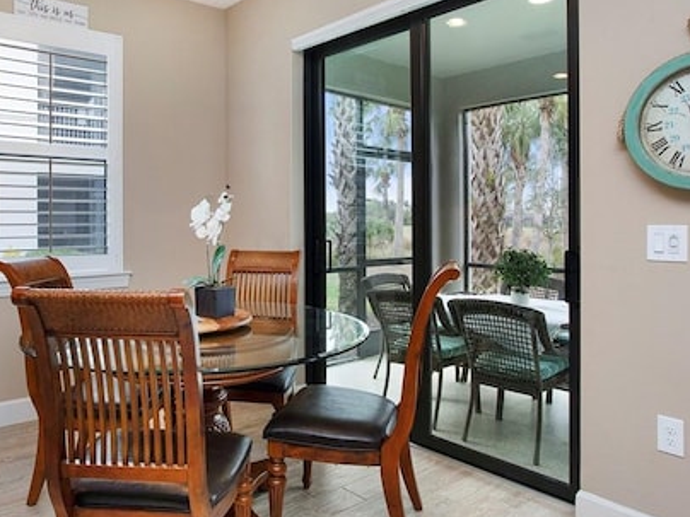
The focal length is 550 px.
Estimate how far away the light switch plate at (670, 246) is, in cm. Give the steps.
Edges: (646, 243), (688, 243)
Physical size ~ 15.1 cm
Apparent size = 688 - 646 = 42 px
Depth = focal length * physical size / apparent size = 550 * 15.1 / 42 = 197.7 cm
